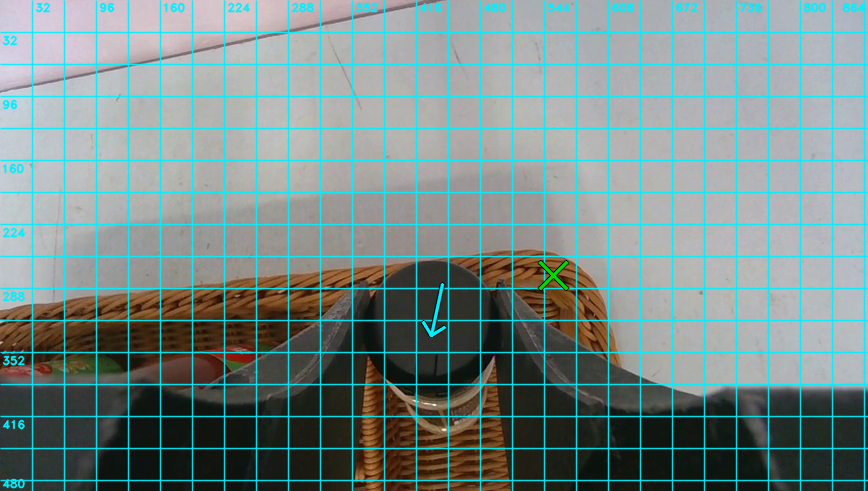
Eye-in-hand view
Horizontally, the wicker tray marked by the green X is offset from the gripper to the right.
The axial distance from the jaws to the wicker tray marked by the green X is 0.047 m.
